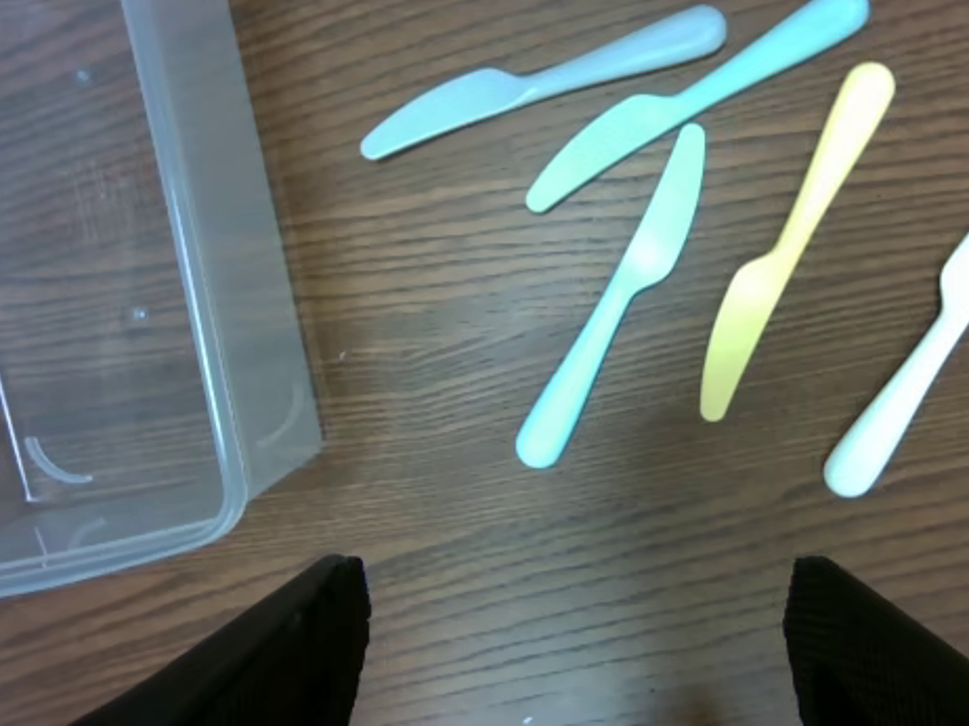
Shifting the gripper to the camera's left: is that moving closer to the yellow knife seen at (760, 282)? no
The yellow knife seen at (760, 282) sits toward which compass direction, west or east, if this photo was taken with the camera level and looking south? west
